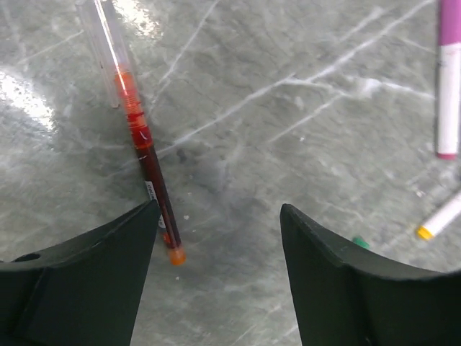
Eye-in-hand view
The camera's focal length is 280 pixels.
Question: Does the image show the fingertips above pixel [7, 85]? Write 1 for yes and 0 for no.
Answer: 0

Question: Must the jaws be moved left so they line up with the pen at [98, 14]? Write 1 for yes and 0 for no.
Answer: 1

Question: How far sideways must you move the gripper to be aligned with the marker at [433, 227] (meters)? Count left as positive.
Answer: -0.19

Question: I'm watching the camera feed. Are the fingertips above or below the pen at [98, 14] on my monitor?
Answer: below

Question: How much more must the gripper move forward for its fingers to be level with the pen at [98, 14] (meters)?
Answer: 0.05

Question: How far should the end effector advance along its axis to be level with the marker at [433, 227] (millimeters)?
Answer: 48

